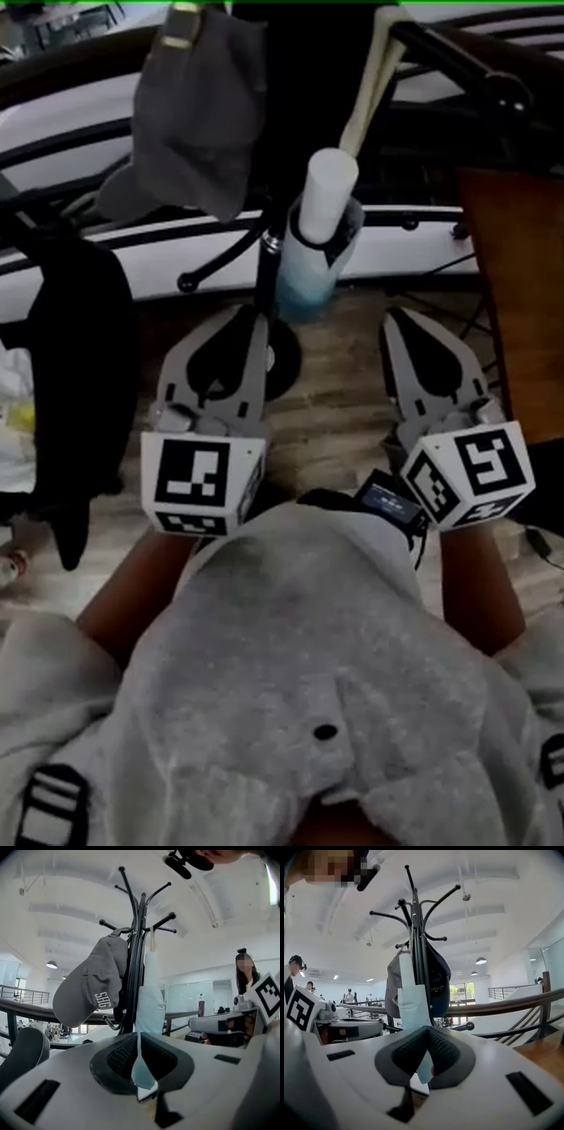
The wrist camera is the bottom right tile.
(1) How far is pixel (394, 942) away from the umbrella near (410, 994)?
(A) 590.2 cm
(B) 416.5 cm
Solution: (B) 416.5 cm
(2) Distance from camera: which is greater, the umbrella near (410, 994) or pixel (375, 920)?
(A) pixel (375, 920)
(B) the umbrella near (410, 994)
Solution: (A) pixel (375, 920)
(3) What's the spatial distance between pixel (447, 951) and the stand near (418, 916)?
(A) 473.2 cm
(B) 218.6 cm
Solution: (A) 473.2 cm
